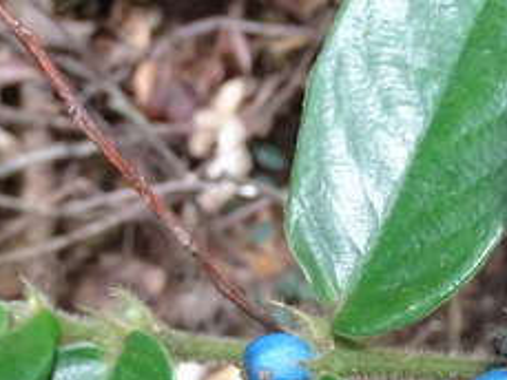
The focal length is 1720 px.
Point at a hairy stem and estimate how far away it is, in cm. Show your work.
Position in the image: (337, 361)
Endpoints: (156, 334), (492, 365)
Size in pixels = sqrt((492 - 156)**2 + (365 - 334)**2) = 337 px
Real size ~ 2.9 cm
Depth = focal length * real size / size in pixels = 1720 * 2.9 / 337 = 14.8 cm
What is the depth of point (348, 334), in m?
0.148
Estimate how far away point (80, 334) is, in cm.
15.1
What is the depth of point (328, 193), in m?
0.146
